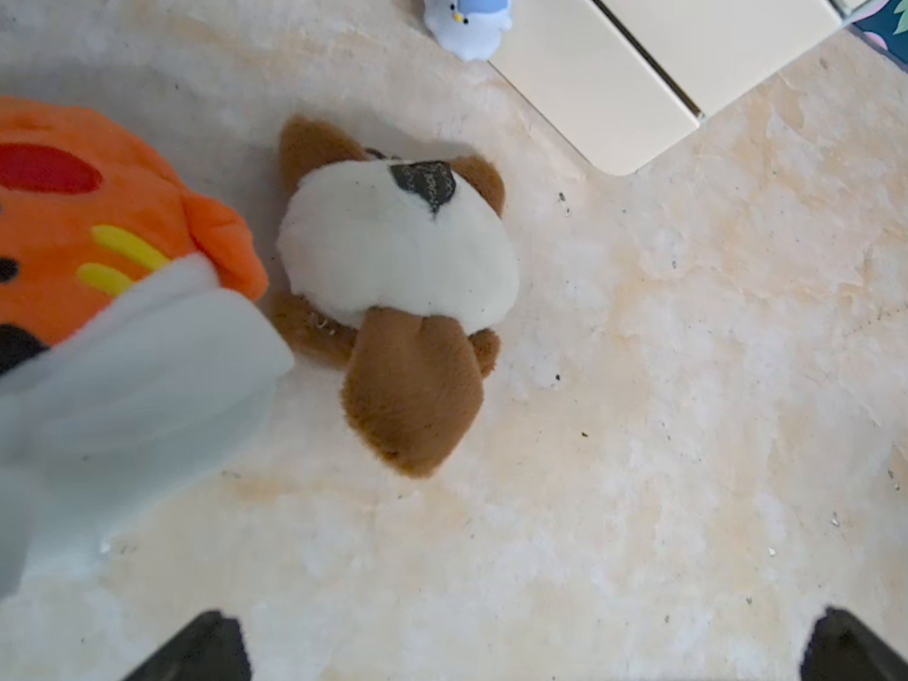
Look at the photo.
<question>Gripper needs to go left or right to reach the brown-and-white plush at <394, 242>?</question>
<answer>I'm going with left.</answer>
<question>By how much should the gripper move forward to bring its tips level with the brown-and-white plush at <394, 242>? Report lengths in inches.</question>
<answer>Approx. 3.7 in.</answer>
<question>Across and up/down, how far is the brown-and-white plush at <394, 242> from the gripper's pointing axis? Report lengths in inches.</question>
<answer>It's 1.6 in left and 1.1 in up in the gripper's frame.</answer>
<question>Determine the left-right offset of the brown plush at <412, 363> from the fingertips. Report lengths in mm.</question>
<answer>From here, 34 mm left.</answer>
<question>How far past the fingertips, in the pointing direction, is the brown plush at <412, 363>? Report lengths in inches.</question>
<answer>The brown plush at <412, 363>: 3.0 in.</answer>
